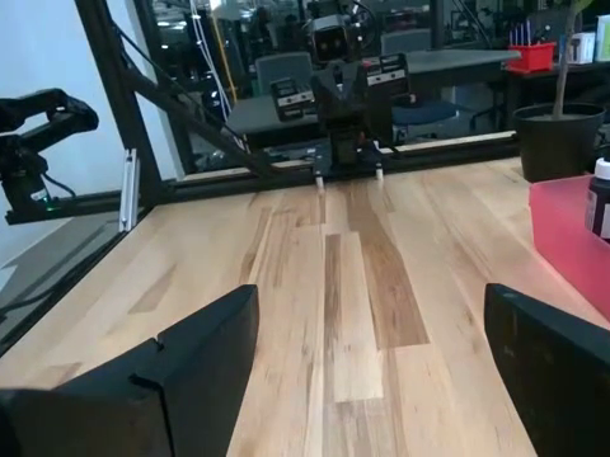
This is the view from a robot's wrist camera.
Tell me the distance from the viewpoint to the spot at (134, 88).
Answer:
The range from the camera to the spot at (134, 88) is 70.2 centimetres.
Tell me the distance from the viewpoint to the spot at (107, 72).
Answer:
The range from the camera to the spot at (107, 72) is 68.9 centimetres.
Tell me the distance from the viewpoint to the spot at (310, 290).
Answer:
The range from the camera to the spot at (310, 290) is 43.2 centimetres.
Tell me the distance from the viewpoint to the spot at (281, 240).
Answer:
The range from the camera to the spot at (281, 240) is 55.3 centimetres.
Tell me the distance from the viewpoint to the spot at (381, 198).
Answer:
The range from the camera to the spot at (381, 198) is 63.4 centimetres.
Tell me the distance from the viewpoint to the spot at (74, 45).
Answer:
The range from the camera to the spot at (74, 45) is 217.0 centimetres.
